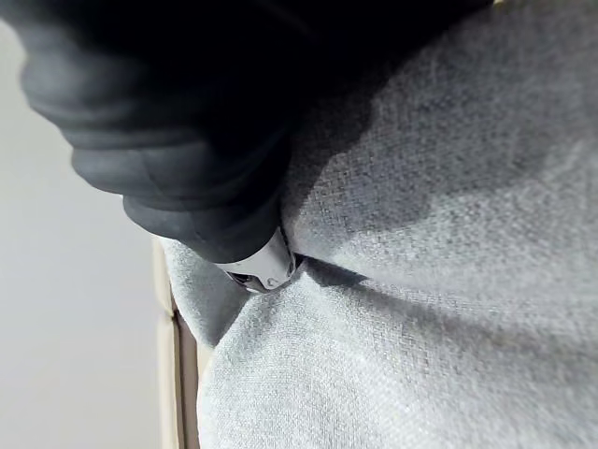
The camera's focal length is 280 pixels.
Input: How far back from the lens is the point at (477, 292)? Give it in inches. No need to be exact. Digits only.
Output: 3
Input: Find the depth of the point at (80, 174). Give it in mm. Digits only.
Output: 61
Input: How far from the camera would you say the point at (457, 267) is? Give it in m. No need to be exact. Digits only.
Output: 0.07
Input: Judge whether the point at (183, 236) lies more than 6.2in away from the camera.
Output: No
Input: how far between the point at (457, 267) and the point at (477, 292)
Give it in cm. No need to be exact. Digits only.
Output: 1
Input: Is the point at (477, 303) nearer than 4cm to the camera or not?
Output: No
